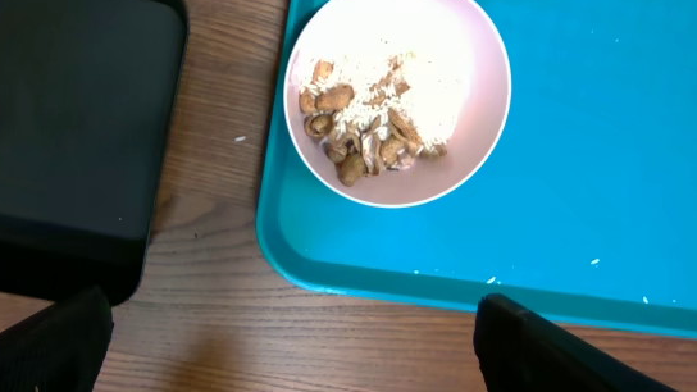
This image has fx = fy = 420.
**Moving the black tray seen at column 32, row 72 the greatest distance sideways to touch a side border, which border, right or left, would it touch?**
right

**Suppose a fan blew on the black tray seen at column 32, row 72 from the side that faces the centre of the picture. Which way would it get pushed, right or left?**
left

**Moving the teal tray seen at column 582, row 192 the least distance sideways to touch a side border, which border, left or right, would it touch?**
right

